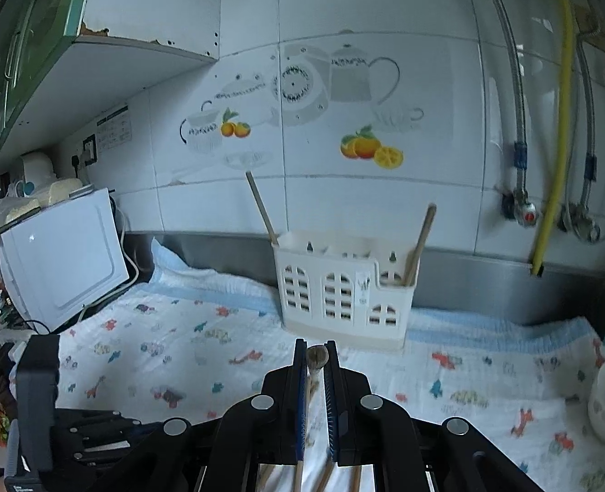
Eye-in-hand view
**Question:** Who's farther from the camera here, pixel (x=252, y=435) or the printed cloth at (x=472, y=379)?
**Answer:** The printed cloth at (x=472, y=379).

**Question:** Report the depth value at pixel (x=147, y=82).
**Answer:** 46.7 cm.

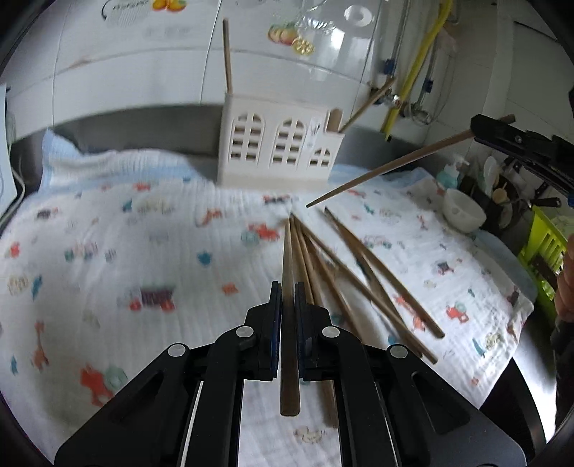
**Question:** Who's farther from the camera here, the long brown wooden chopstick at (x=289, y=323) or the printed white cloth at (x=144, y=259)?
**Answer:** The printed white cloth.

**Question:** Report the depth value at pixel (x=404, y=271).
**Answer:** 25.8 cm.

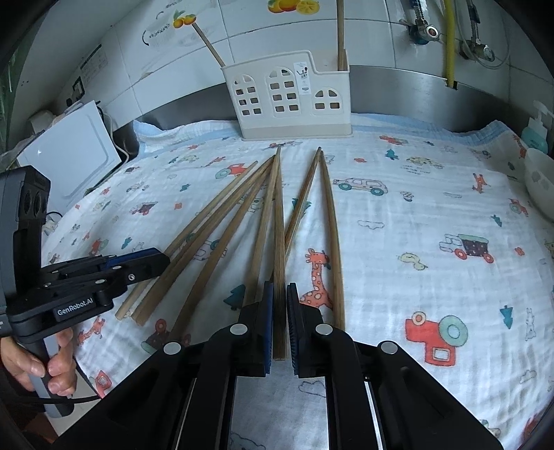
**Question:** Who's farther from the camera here, the darker chopstick at (x=278, y=215) or pixel (x=97, y=227)?
**Answer:** Pixel (x=97, y=227).

**Question:** Report the depth value at pixel (x=412, y=195).
**Answer:** 17.6 cm.

